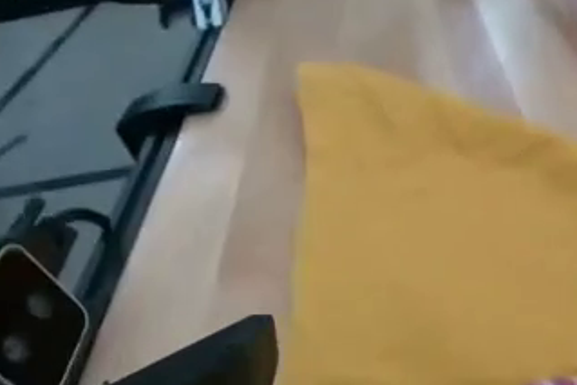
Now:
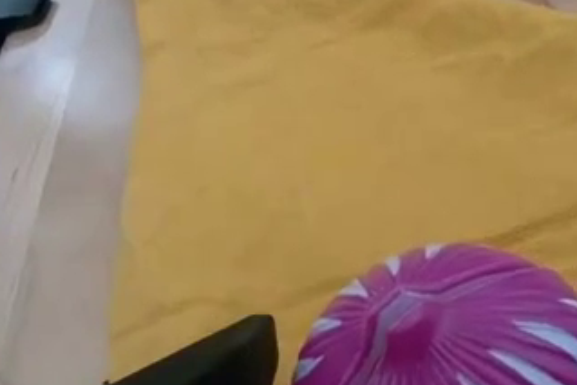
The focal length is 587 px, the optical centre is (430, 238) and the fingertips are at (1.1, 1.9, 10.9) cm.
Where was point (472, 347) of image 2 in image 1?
out of view
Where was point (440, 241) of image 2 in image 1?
[570, 363]
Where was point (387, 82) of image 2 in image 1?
[523, 217]
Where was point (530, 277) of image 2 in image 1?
out of view
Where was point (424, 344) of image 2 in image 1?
out of view
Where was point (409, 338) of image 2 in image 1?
out of view
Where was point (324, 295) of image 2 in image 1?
out of view
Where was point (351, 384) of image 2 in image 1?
out of view
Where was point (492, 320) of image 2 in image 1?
out of view
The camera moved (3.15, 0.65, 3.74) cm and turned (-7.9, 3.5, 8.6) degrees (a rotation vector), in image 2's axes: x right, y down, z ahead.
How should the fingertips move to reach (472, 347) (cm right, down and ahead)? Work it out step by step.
Match in image 1: out of view, so can't triangulate
Estimated depth ≈ 8.8 cm
Right of the camera = (x - centre x) × depth / focal length = (472 - 430) × 8.8 / 587 = 0.6 cm
Down from the camera = (y - centre y) × depth / focal length = (347 - 238) × 8.8 / 587 = 1.6 cm
From the fingertips = (right, down, depth) - fingertips = (0.6, 1.6, 8.8) - (1.1, 1.9, 10.9) = (-0.5, -0.3, -2.1) cm
Between the fingers? yes
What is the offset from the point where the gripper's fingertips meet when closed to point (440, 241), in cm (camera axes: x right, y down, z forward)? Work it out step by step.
Match in image 1: (570, 363)
Lens distortion: small
Without the rotation = (570, 363) rotated by (7.9, -3.5, -8.6) degrees = (541, 261)
Parallax in x = 541 - 440 = 101 px
Pixels from centre = 541 - 430 = 111 px
Depth = (focal length × move right - pixels from centre × move ahead) / parallax = (587 × 3.15 - 111 × 3.74) / 101 = (1849.05 - 415.14) / 101 = 1433.91 / 101 = 14.2 cm
Right of the camera = (x - centre x) × depth / focal length = (440 - 430) × 14.2 / 587 = 0.2 cm
Down from the camera = (y - centre y) × depth / focal length = (241 - 238) × 14.2 / 587 = 0.1 cm
From the fingertips = (right, down, depth) - fingertips = (0.2, 0.1, 14.2) - (1.1, 1.9, 10.9) = (-0.9, -1.8, 3.3) cm
Between the fingers? no
